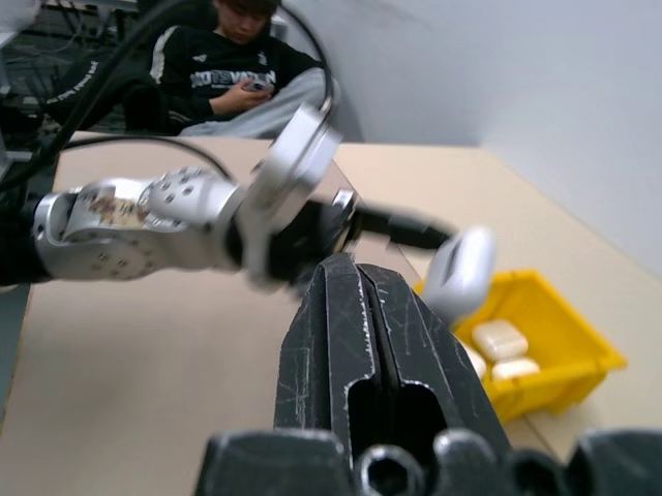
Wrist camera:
What's the distance to the seated person at column 233, row 72 from the camera position? Measure in cm. A rough figure will do.

127

Which of these is closer to the viewer: the point at column 42, row 235 or the point at column 241, row 75?

point at column 42, row 235

hey which is further back, the point at column 529, row 341 or the point at column 323, row 292

point at column 529, row 341

depth from camera for the point at column 374, row 227
Measure in cm. A rough figure will do.

26

